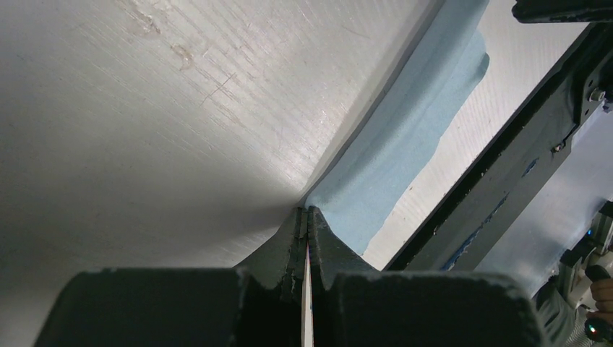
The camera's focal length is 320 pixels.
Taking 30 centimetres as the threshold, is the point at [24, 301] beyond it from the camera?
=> Nope
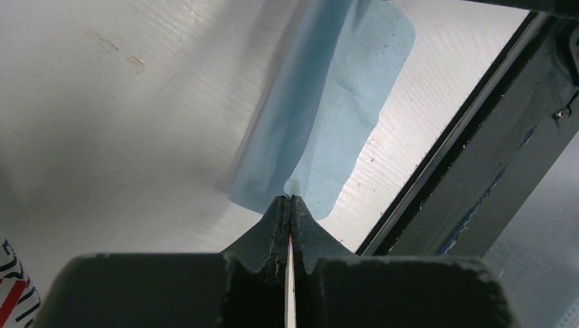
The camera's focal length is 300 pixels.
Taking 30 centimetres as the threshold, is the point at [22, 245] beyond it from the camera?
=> Nope
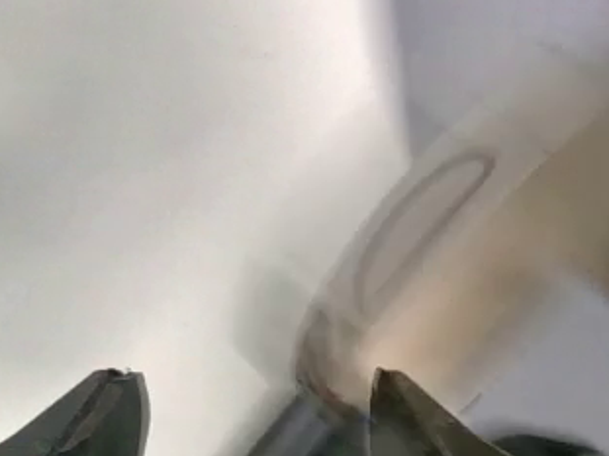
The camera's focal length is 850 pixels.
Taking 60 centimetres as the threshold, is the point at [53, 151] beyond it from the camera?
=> Nope
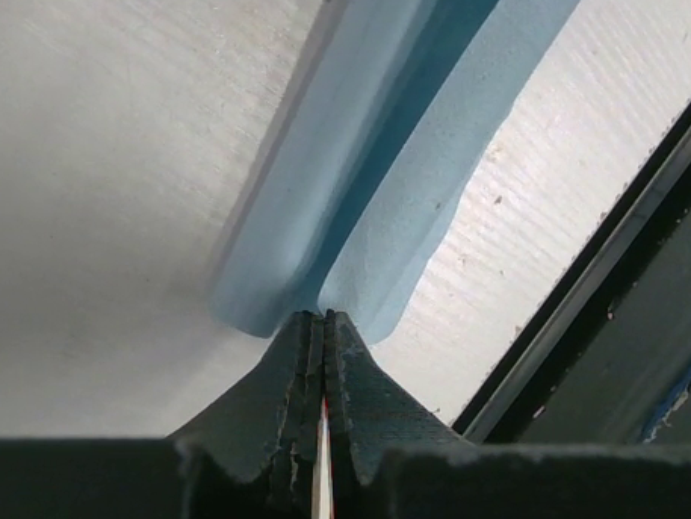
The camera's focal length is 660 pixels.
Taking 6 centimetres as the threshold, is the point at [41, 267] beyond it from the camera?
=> Yep
